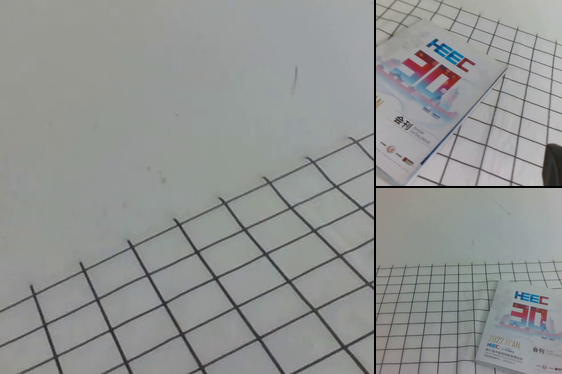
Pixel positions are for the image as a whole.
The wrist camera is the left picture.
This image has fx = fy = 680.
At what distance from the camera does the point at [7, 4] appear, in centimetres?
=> Around 48.2 cm.
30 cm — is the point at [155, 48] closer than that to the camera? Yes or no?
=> no
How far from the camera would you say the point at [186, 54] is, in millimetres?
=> Roughly 565 mm from the viewpoint.
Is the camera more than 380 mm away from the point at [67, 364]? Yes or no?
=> yes
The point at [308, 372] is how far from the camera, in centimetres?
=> 48.6 cm or so.
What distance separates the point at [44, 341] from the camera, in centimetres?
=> Looks like 57.4 cm.
